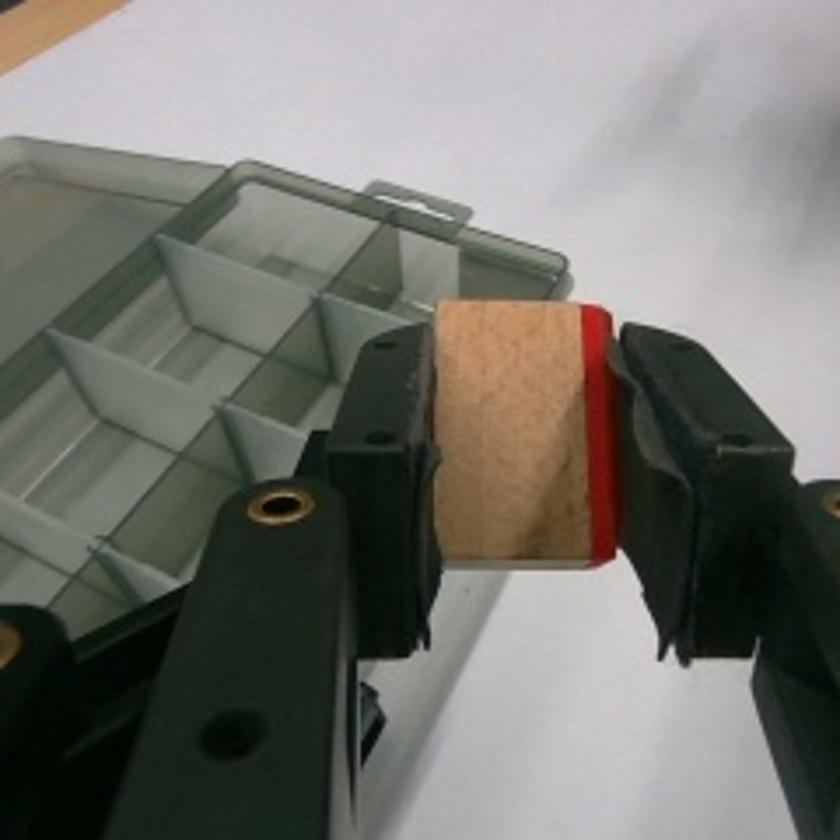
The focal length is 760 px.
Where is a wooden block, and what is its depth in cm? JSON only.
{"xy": [523, 411], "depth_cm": 9.4}
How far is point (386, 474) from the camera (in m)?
0.07
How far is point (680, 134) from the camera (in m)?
0.36
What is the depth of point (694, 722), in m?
0.20
